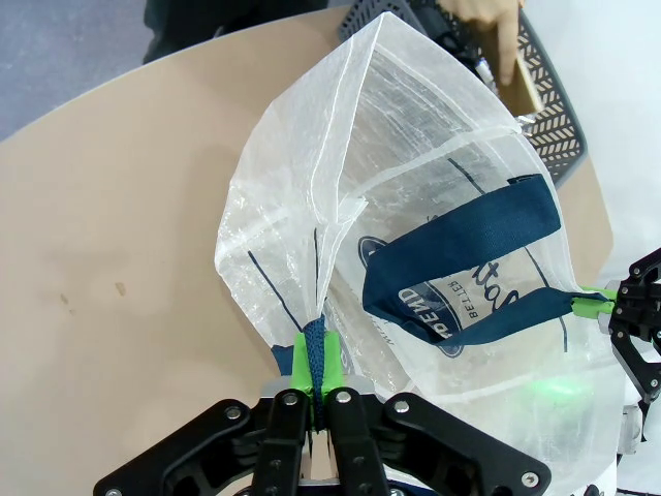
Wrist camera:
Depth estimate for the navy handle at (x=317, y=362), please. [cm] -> 12.0 centimeters
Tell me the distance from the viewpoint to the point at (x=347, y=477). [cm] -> 7.0 centimeters
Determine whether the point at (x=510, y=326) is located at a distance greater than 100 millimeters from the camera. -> Yes
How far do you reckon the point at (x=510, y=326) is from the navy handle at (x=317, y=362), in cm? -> 20.8 centimeters
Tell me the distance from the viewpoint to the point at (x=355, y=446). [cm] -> 8.0 centimeters
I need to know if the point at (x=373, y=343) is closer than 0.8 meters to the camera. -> Yes
